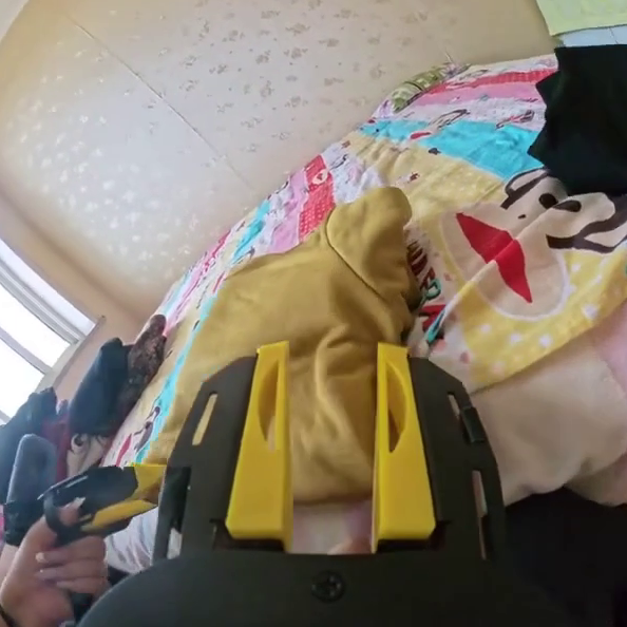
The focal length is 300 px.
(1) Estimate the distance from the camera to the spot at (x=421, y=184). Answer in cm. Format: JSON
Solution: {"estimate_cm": 42.3}
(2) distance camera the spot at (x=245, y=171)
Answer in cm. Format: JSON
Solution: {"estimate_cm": 159.5}
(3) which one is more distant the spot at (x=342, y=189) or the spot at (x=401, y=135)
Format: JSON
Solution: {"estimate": "spot at (x=401, y=135)"}
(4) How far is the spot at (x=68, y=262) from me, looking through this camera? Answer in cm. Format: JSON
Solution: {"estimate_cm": 180.9}
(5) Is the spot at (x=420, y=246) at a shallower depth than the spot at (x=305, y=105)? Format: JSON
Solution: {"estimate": true}
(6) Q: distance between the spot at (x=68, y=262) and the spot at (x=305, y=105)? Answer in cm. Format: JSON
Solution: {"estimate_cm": 196.1}
